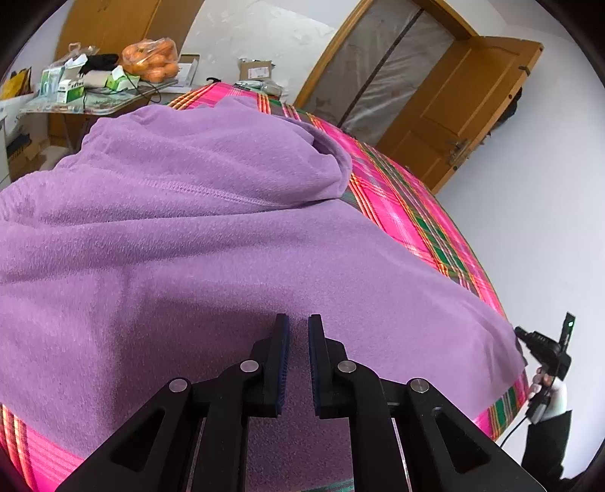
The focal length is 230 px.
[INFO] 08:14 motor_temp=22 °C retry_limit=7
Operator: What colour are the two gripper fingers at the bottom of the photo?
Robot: The gripper fingers are black.
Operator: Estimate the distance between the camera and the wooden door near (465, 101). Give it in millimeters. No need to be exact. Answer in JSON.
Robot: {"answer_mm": 875}
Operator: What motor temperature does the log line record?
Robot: 22 °C
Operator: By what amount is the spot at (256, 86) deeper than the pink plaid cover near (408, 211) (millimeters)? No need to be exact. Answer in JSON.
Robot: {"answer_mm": 713}
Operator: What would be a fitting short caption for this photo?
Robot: Robot gripper facing fabric on a bed
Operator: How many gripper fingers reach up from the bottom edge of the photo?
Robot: Two
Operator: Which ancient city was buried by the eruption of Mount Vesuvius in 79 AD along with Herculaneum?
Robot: Pompeii
